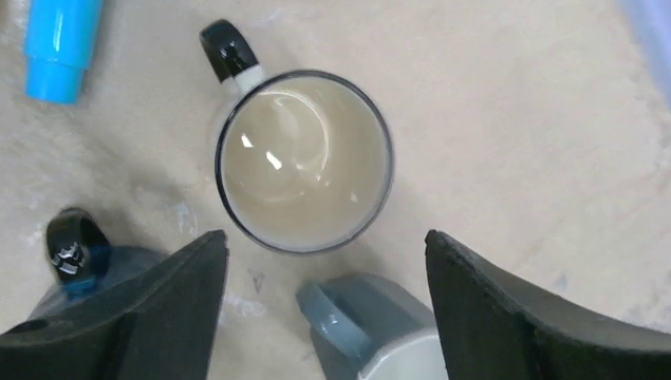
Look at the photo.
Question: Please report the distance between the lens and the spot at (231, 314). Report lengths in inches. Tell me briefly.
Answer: The camera sees the spot at (231, 314) at a depth of 12.4 inches.

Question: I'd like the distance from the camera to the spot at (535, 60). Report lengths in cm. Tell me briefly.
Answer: In camera coordinates, the spot at (535, 60) has a depth of 35.3 centimetres.

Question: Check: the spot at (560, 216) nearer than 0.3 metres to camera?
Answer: no

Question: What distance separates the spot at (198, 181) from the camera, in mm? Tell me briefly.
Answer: The camera sees the spot at (198, 181) at a depth of 288 millimetres.

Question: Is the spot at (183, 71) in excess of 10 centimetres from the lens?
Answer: yes

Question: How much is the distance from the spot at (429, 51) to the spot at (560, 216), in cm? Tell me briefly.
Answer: The distance of the spot at (429, 51) from the spot at (560, 216) is about 19.0 centimetres.

